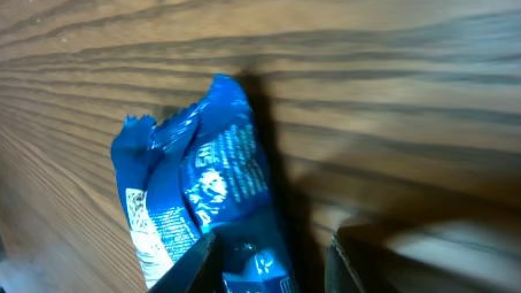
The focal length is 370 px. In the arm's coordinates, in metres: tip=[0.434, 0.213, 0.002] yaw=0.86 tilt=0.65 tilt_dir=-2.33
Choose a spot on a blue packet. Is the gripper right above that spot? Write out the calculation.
Blue packet: pixel (191, 164)
Where the gripper would land: (272, 253)
Gap right in the picture ≈ -0.017 m
Gap up in the picture ≈ 0.023 m
Picture right, in the arm's axes = (cos(yaw), sin(yaw)) = (cos(0.86), sin(0.86)) = (0.652, 0.758)
Picture up, in the arm's axes = (-sin(yaw), cos(yaw)) = (-0.758, 0.652)
Move = gap right × picture right + gap up × picture up = -0.017 × (0.652, 0.758) + 0.023 × (-0.758, 0.652) = (-0.029, 0.002) m
Target = tip + move = (0.434, 0.213) + (-0.029, 0.002) = (0.405, 0.215) m
Distance to move = √((-0.029)² + 0.002²) = 0.029 m
Lined up (within 0.02 m)? 0.029 ≥ 0.02, so no
